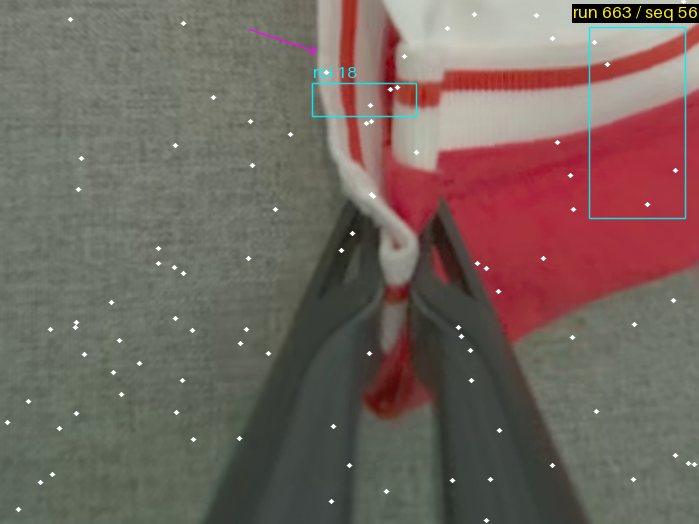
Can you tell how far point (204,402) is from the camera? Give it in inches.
4.3
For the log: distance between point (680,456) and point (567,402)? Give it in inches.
1.0
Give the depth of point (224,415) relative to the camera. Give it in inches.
4.3
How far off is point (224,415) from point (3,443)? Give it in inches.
1.4
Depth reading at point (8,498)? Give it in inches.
4.1
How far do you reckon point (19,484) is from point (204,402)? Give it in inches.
1.2
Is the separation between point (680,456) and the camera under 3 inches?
No
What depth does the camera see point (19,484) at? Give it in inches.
4.1
